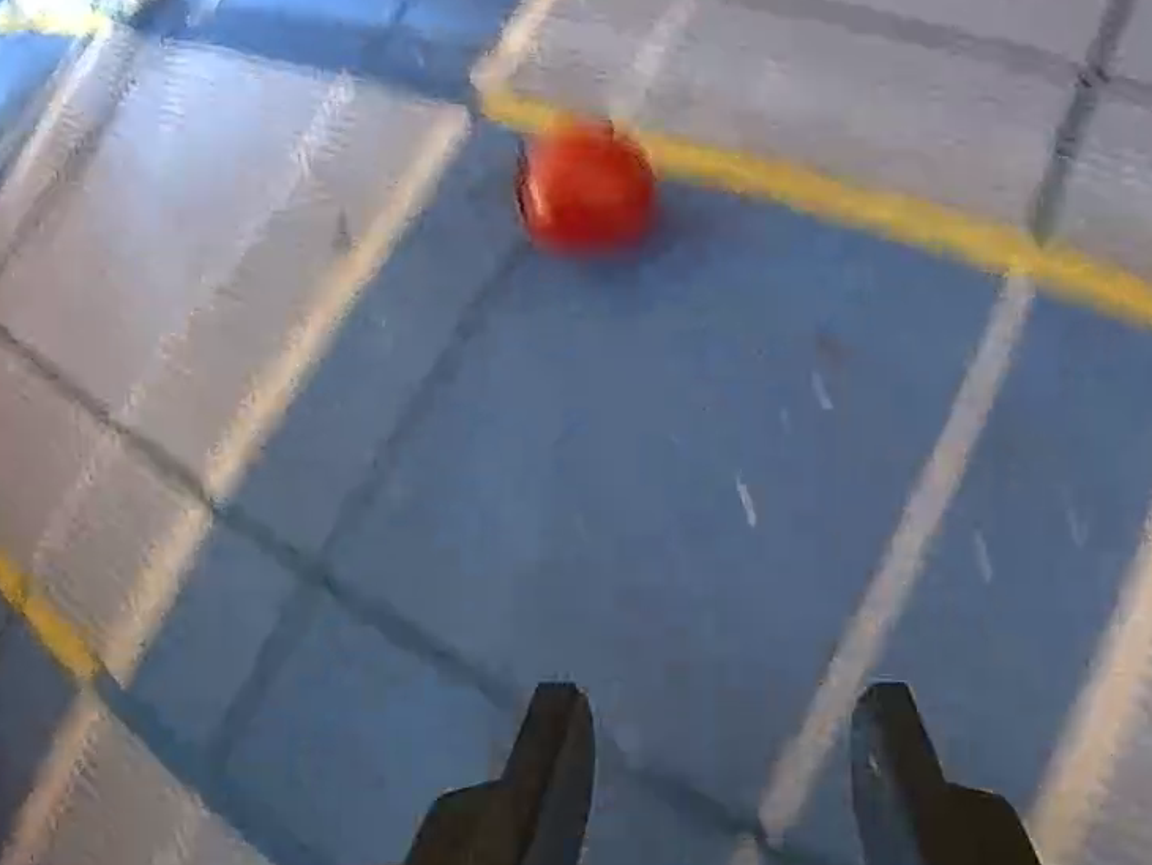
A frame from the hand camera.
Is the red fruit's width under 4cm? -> yes
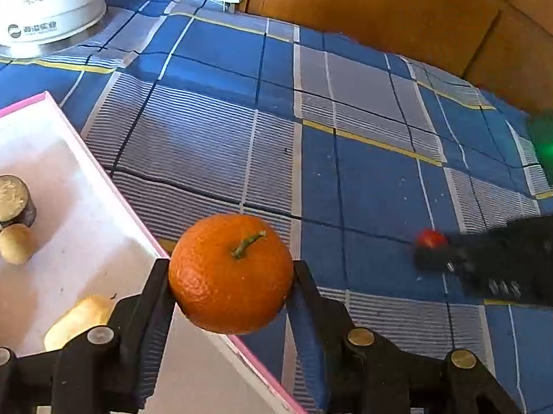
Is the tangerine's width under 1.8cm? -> no
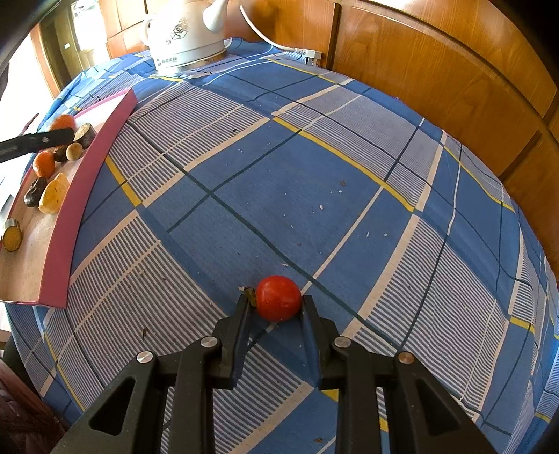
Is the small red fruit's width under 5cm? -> yes
